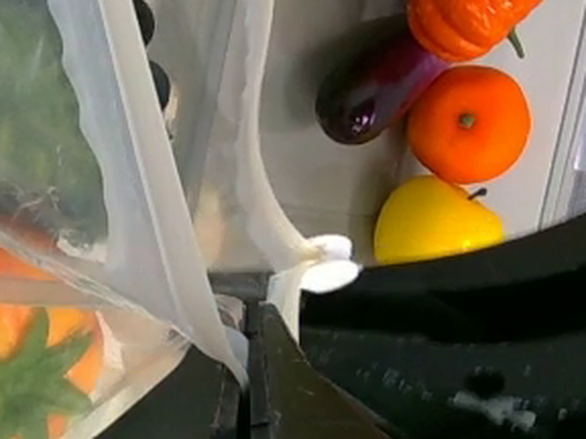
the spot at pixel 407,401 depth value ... 202 millimeters
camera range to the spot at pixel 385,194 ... 536 millimeters
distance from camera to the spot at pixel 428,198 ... 497 millimeters
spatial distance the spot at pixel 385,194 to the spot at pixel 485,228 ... 74 millimeters
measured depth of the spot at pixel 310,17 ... 463 millimeters
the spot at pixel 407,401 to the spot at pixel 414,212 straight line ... 302 millimeters
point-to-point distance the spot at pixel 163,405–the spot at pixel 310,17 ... 395 millimeters
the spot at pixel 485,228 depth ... 494 millimeters
